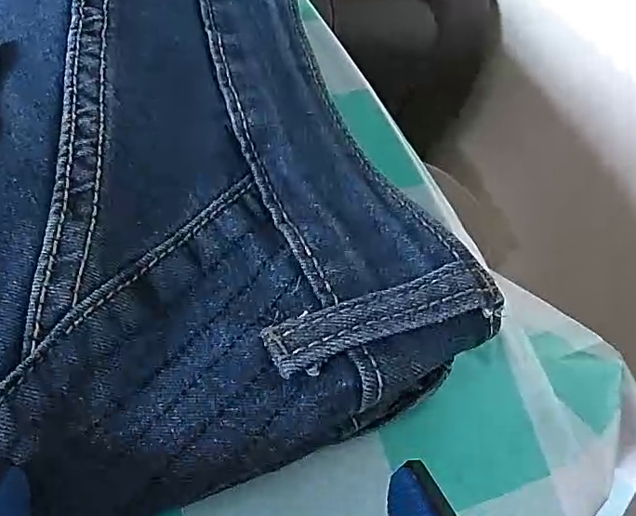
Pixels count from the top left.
[request] I want to know how far the spot at pixel (x=477, y=276) is from the camera. In inches, please.
[reply] 5.6 inches from the camera.
[request] Find the depth of the spot at pixel (x=163, y=355). In inches, please.
[reply] 4.9 inches, roughly.
[request] What depth would a depth sensor at the camera report for the spot at pixel (x=232, y=121) in inches?
[reply] The depth is 6.6 inches.
[request] Depth of the spot at pixel (x=45, y=354) from the viewer in inches?
[reply] About 4.5 inches.
[request] Which is nearer to us in this shot, the spot at pixel (x=414, y=13) or the spot at pixel (x=305, y=341)?
[reply] The spot at pixel (x=305, y=341), by the look of it.
[request] the camera and the spot at pixel (x=447, y=74) more than 20 inches apart? Write 1 for yes and 0 for no.
[reply] 1
[request] How long would a straight line from the spot at pixel (x=232, y=121) to the spot at pixel (x=305, y=341) be in inches?
[reply] About 3.0 inches, straight-line.
